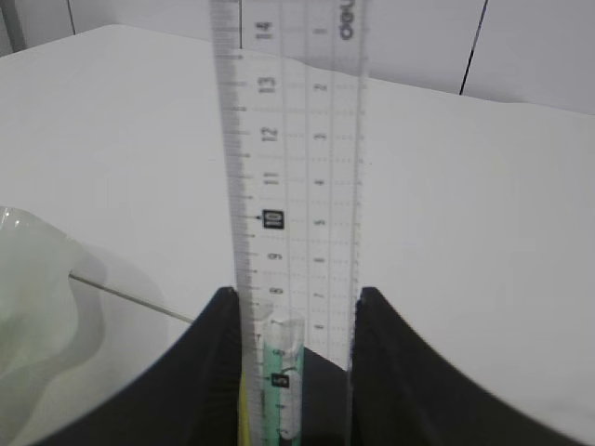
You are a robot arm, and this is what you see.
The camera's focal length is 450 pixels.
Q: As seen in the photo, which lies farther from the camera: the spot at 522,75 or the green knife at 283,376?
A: spot at 522,75
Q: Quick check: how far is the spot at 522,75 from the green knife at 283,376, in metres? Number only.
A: 0.743
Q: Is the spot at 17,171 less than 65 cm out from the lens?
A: yes
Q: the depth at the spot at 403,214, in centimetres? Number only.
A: 45.3
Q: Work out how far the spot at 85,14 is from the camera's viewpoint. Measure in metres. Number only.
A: 0.980
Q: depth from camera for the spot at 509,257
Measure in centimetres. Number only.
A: 40.6
